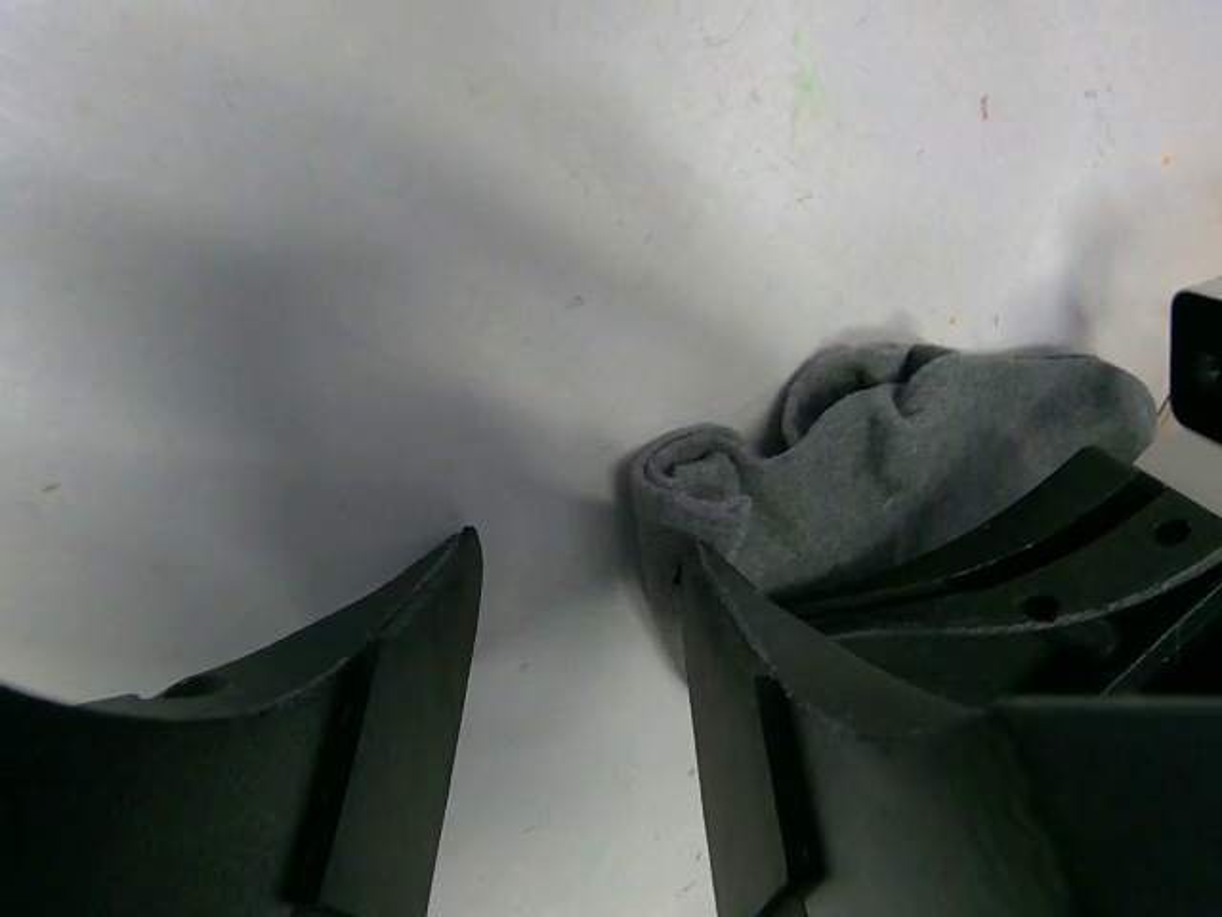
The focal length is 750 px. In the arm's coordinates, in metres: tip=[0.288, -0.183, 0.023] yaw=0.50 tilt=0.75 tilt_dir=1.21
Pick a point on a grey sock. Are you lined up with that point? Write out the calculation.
Grey sock: pixel (913, 440)
Going straight down, the gripper lands at: (541, 522)
Offset right in the image ≈ 0.103 m
Offset up in the image ≈ 0.002 m
Image right, in the arm's axes = (cos(yaw), sin(yaw)) = (cos(0.50), sin(0.50)) = (0.878, 0.479)
Image up, in the arm's axes = (-sin(yaw), cos(yaw)) = (-0.479, 0.878)
Move = offset right * image right + offset up * image up = 0.103 * (0.878, 0.479) + 0.002 * (-0.479, 0.878) = (0.089, 0.051) m
Goal = tip + move = (0.288, -0.183) + (0.089, 0.051) = (0.377, -0.132) m
Length of the move = sqrt(0.089^2 + 0.051^2) = 0.103 m
Lined up (within 0.02 m)? 0.103 >= 0.02, so no
